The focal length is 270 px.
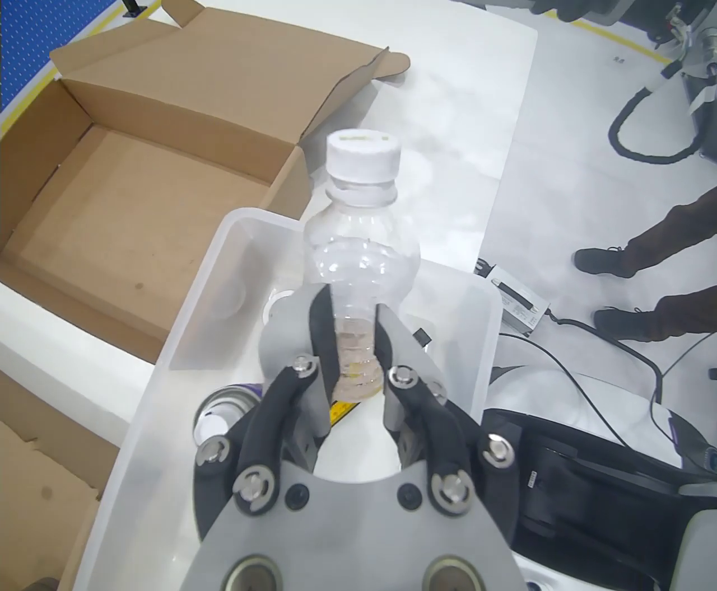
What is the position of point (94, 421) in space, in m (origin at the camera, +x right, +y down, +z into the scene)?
(-0.243, 0.108, 0.236)

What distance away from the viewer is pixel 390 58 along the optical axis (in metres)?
0.346

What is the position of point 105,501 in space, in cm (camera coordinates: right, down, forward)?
(-13.9, 10.9, 13.6)

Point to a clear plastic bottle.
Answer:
(362, 246)

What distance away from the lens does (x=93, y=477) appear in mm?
175

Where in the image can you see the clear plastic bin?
(196,291)

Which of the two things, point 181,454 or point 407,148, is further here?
point 407,148

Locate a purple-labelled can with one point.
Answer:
(223,406)

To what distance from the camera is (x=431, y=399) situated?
0.085 m

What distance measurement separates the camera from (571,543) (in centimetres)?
56.3

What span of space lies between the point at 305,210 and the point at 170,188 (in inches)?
6.22

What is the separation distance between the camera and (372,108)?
0.333 metres

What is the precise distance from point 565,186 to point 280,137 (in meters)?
1.378

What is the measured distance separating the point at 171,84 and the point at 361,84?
208 millimetres

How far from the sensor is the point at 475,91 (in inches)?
13.65

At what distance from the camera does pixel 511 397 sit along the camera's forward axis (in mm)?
636

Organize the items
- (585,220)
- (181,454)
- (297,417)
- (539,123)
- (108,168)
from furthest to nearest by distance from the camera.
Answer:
(539,123) > (585,220) > (108,168) > (181,454) > (297,417)

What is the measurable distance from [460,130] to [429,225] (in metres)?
0.146

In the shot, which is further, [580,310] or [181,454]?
[580,310]

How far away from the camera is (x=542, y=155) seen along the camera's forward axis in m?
1.157
